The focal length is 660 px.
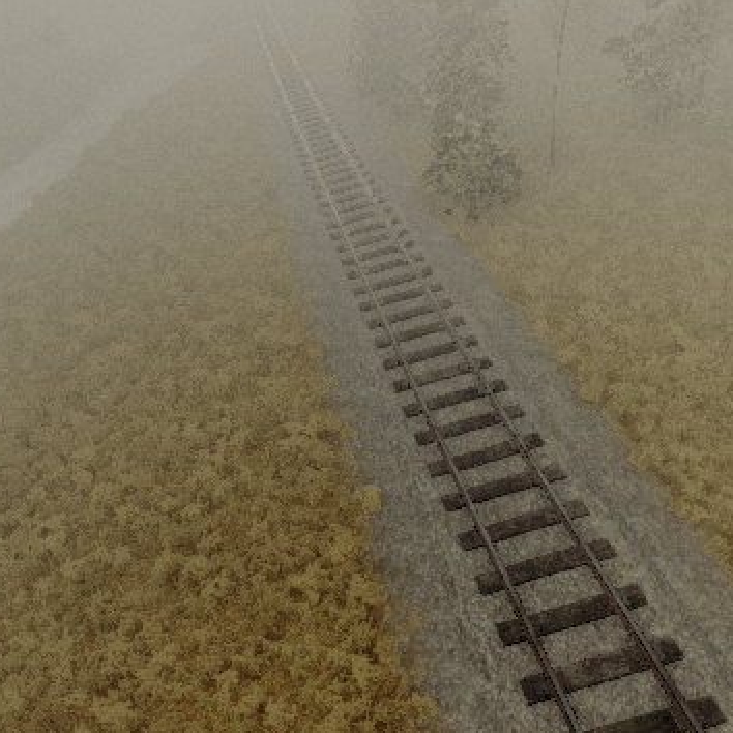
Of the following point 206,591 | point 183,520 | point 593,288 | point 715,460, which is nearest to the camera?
point 206,591

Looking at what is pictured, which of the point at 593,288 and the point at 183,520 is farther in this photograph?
the point at 593,288

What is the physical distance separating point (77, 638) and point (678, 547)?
11.5 m

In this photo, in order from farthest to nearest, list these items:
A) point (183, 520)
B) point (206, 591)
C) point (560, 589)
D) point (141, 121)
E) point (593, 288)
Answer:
1. point (141, 121)
2. point (593, 288)
3. point (183, 520)
4. point (206, 591)
5. point (560, 589)

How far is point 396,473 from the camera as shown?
1446 cm

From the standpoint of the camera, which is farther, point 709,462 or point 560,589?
point 709,462

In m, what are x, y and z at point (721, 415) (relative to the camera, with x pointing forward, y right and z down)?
(14.62, 7.63, 1.07)

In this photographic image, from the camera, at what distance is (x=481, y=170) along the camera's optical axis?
2306 cm

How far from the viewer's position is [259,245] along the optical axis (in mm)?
24884

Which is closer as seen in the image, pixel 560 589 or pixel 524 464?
pixel 560 589

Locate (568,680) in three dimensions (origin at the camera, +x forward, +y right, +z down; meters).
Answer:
(10.19, 3.09, 4.84)

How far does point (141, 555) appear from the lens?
14515 millimetres

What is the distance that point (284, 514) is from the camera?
14700 millimetres

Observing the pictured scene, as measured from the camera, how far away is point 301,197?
89.5ft

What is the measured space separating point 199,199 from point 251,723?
79.2 ft

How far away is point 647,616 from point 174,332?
16367mm

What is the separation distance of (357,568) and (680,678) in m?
5.82

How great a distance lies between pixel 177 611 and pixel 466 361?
8.90 m

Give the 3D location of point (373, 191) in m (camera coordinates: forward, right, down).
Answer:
(25.96, 0.22, -6.75)

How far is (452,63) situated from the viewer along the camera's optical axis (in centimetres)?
2499
